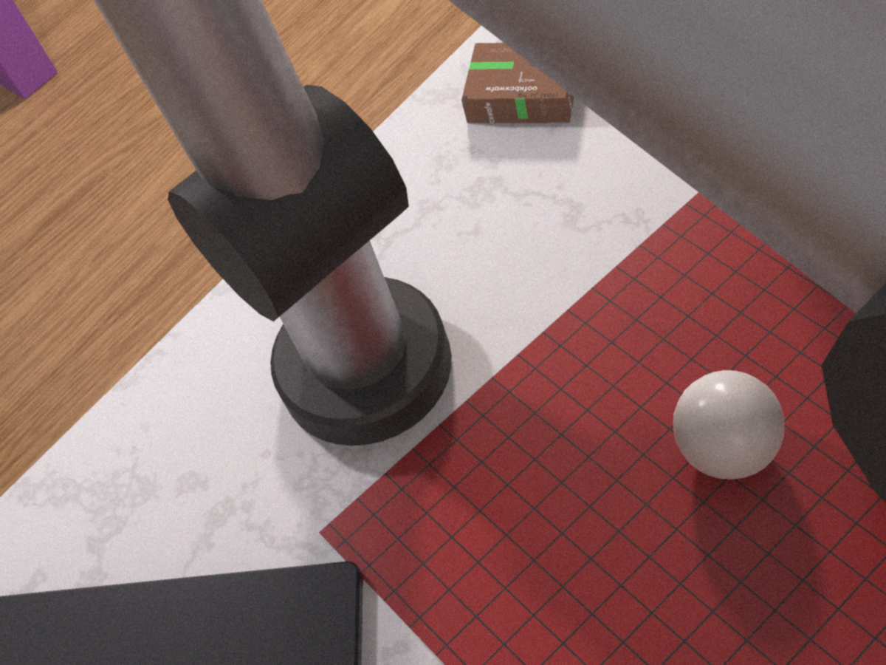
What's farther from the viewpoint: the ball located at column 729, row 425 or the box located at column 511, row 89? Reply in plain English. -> The box, it's more distant.
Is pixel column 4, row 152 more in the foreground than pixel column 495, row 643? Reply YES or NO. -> NO
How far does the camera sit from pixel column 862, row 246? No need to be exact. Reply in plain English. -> Depth: 242 mm.
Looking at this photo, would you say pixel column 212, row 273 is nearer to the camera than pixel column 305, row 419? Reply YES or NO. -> NO
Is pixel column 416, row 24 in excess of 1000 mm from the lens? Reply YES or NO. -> YES
